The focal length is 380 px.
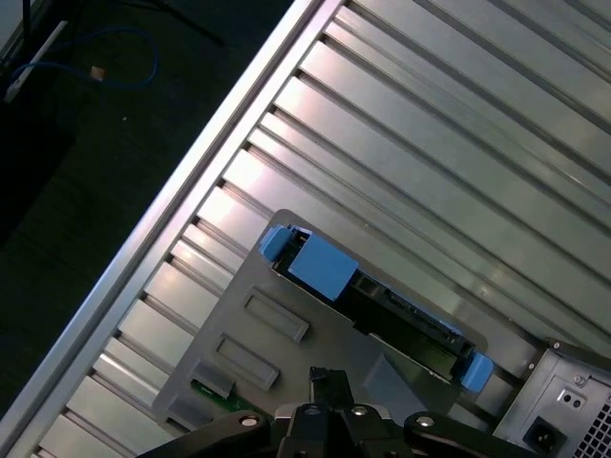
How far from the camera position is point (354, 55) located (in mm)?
337

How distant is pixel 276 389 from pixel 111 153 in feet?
3.532

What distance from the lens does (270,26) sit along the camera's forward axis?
3.815 ft

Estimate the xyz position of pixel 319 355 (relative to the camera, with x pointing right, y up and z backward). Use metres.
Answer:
(0.011, -0.102, -0.317)

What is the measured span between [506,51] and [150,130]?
3.467 feet

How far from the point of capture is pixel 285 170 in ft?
1.094

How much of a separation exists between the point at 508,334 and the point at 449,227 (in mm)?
108

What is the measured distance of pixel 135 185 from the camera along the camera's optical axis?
1.145 meters

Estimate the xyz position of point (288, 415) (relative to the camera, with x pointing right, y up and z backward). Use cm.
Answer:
(-0.5, -5.4, -11.2)

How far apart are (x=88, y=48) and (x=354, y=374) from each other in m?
1.294

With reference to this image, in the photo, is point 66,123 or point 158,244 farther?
point 66,123

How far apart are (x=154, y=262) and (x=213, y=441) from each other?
0.259m

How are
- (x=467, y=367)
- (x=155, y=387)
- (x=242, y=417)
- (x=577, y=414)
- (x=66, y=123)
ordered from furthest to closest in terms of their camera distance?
(x=66, y=123)
(x=155, y=387)
(x=577, y=414)
(x=467, y=367)
(x=242, y=417)

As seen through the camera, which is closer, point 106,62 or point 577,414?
point 577,414

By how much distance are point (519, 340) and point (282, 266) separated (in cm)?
26.6

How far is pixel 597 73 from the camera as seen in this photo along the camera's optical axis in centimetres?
33.7

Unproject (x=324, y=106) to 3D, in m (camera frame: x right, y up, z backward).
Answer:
(0.016, 0.113, -0.334)

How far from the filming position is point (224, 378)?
0.313m

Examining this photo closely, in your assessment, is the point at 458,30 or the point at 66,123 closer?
the point at 458,30

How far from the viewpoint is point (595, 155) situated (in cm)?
33.6

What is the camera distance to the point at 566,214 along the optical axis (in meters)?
0.335

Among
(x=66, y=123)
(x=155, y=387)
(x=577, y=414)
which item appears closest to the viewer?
(x=577, y=414)

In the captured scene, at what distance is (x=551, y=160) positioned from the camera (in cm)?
33.6
